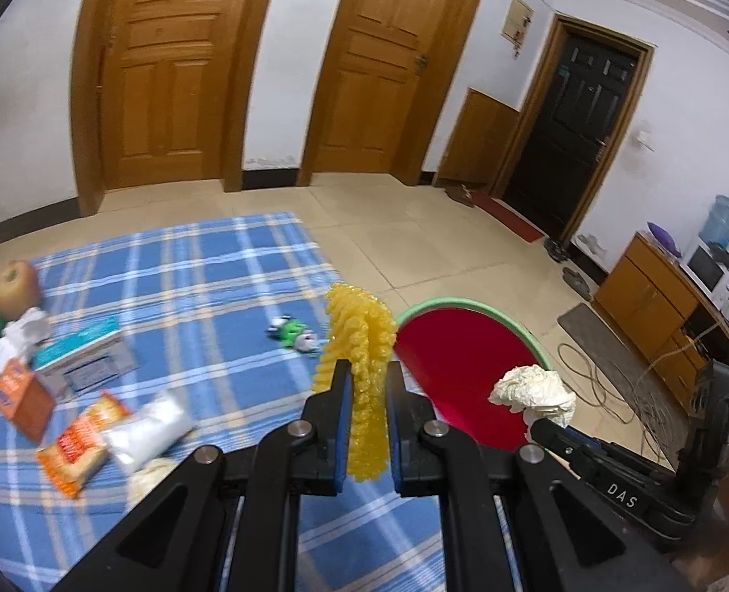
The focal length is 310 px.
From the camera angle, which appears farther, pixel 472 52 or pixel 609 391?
pixel 472 52

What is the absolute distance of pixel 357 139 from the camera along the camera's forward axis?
198.5 cm

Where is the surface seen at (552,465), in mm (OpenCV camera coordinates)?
(44, 41, 55)

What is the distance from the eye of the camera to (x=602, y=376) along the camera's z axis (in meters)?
1.149

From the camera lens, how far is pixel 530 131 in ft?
7.366

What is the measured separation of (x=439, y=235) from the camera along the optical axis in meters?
1.754

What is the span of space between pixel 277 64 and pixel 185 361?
5.153ft

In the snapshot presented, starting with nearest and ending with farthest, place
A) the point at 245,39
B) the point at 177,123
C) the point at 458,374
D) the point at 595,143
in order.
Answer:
the point at 458,374, the point at 245,39, the point at 177,123, the point at 595,143

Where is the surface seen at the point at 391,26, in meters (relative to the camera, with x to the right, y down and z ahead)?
(0.161, -1.743, 1.419)

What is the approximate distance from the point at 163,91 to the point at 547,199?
2.951 metres

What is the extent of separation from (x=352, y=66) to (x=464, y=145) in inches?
44.14

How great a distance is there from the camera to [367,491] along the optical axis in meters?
0.190

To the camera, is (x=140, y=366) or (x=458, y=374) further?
(x=458, y=374)

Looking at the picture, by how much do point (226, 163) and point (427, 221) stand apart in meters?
1.240

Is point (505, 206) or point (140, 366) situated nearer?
point (140, 366)

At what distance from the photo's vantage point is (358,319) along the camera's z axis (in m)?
0.125

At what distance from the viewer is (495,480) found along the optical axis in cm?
6.1

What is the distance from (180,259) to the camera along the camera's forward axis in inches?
12.54

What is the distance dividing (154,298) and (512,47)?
2773mm

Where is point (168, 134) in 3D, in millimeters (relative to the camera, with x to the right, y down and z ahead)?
(-1122, -911, 1315)

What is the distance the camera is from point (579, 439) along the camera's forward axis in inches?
5.99

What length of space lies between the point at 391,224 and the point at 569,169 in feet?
5.709

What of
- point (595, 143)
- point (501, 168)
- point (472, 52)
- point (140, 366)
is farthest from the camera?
point (501, 168)
